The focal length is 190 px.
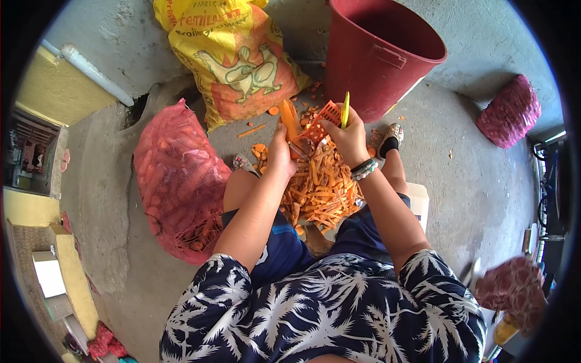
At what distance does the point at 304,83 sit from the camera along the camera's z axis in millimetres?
833

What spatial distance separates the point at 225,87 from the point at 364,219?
26.93 inches

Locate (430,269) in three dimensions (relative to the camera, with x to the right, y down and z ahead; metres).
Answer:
(0.212, 0.126, 0.193)

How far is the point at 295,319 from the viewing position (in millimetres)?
169

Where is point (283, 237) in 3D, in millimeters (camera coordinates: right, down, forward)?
(-9, 114, 386)

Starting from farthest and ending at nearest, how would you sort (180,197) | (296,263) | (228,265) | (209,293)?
1. (180,197)
2. (296,263)
3. (228,265)
4. (209,293)

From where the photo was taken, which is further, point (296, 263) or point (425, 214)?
point (425, 214)

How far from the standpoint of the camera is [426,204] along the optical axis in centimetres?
71.6

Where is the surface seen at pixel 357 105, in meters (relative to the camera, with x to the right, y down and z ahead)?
(0.297, -0.336, 0.703)

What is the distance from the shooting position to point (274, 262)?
13.98 inches

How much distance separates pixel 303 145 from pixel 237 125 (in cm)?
64.0

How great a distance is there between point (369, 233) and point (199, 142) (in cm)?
67.7

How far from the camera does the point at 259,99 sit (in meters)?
0.72

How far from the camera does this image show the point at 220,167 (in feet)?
2.37

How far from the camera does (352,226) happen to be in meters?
0.48

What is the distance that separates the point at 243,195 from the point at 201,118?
85.5 centimetres

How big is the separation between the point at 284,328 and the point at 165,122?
78.4 cm

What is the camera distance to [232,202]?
0.37 meters

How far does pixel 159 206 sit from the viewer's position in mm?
584

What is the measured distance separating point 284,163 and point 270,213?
9.7cm

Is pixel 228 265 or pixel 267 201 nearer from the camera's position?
pixel 228 265

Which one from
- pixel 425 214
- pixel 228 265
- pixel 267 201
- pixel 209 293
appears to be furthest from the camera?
pixel 425 214

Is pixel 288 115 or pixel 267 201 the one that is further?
pixel 288 115
